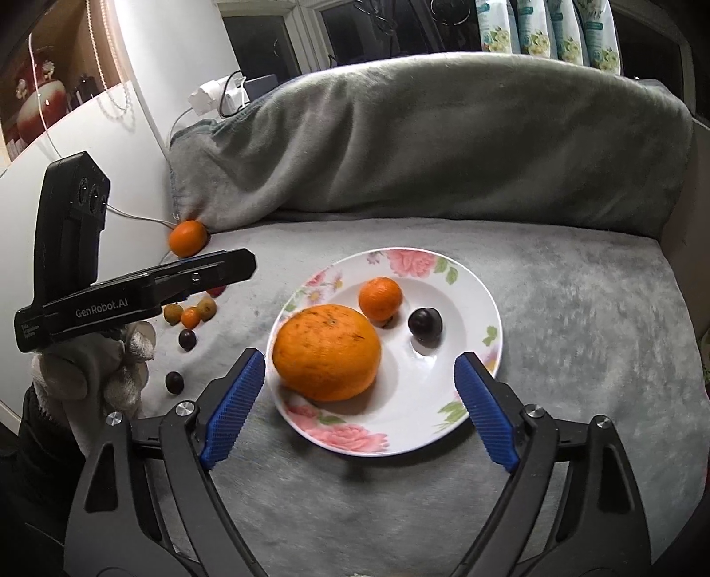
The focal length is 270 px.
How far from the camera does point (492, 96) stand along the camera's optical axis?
198 mm

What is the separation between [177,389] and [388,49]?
1.177 metres

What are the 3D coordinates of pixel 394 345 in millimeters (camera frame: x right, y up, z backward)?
(30, -52, -213)

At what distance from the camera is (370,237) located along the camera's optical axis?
327mm

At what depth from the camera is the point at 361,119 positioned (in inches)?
10.20

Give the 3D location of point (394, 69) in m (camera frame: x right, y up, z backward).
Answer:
(0.038, 0.217, -0.218)

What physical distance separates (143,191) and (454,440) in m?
0.625

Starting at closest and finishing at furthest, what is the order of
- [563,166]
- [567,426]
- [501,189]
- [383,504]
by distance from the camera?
[567,426] → [383,504] → [563,166] → [501,189]

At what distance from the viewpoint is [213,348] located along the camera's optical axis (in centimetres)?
26.4

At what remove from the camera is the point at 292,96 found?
0.276m

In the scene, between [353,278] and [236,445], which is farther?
[353,278]

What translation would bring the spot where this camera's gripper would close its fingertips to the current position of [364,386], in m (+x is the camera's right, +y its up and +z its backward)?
(0.003, -0.031, -0.037)

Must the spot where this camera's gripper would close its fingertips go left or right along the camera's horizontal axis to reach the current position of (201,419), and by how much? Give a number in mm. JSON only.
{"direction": "left", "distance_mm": 50}

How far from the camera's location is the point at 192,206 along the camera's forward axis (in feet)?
1.427

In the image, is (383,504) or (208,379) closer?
(383,504)

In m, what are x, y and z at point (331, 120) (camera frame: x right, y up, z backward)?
(-0.029, 0.182, -0.272)

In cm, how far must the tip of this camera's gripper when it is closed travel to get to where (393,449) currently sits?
6.2

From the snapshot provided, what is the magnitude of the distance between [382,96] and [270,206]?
230 millimetres

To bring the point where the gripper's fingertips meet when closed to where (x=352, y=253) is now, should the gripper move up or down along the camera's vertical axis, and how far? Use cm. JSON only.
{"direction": "up", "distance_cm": 6.8}

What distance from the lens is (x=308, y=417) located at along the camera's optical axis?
166 mm

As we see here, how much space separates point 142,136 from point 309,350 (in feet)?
1.863

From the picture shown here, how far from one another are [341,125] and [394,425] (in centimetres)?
29.5

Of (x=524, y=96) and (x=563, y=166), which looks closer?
(x=524, y=96)

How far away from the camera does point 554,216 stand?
25.5 centimetres

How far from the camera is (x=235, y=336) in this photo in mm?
269

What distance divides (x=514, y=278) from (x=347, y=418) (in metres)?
0.192

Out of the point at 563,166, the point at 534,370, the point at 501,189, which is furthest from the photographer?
the point at 501,189
